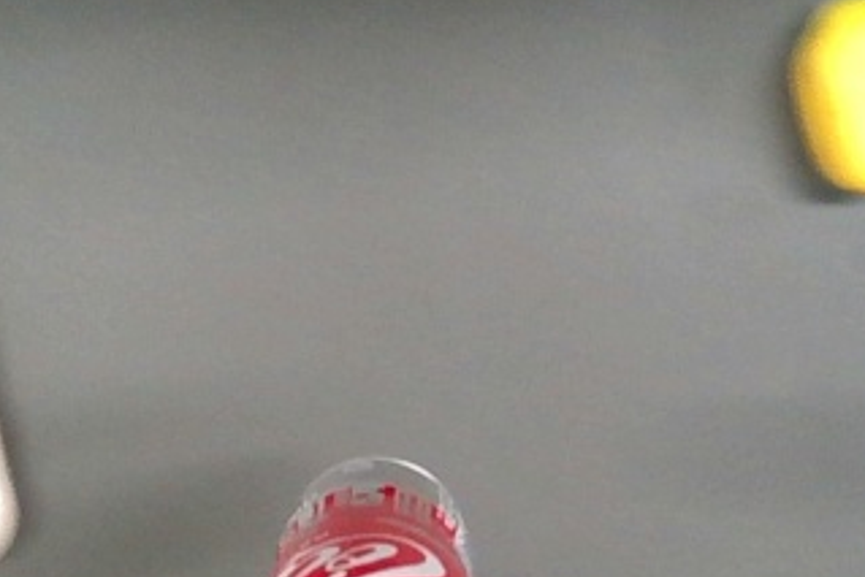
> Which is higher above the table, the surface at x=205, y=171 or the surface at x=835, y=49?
The surface at x=835, y=49
